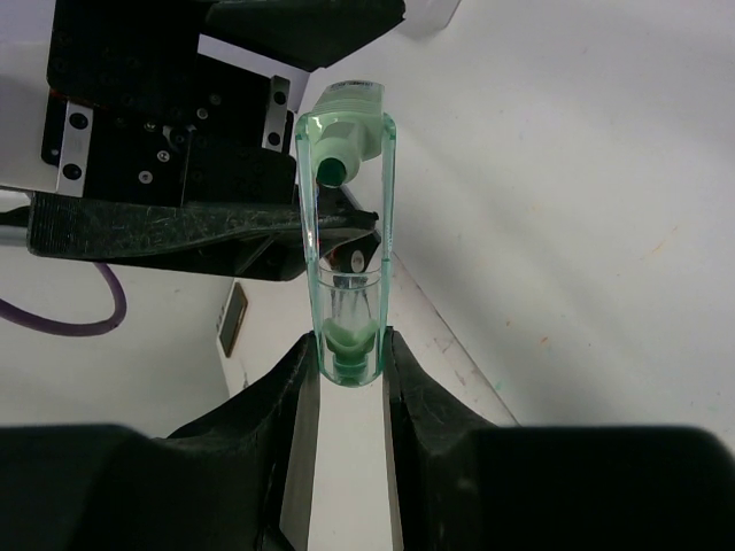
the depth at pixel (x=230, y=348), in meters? Depth: 1.009 meters.
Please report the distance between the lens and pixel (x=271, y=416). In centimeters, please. Somewhere near 8.0 centimeters.
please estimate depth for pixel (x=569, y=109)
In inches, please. Estimated at 13.7 inches.
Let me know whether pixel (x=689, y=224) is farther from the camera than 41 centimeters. No
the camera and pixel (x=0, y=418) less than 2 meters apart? Yes
